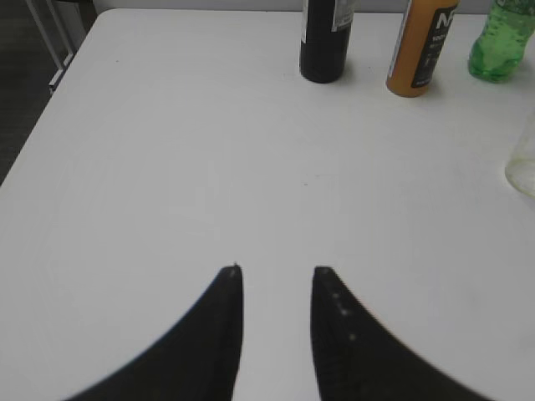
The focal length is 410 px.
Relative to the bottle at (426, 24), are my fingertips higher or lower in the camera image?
lower
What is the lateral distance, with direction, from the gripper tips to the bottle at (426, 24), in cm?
right by 17 centimeters
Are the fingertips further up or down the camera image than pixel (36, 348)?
up
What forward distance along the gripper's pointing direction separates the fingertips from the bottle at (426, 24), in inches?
~15 inches
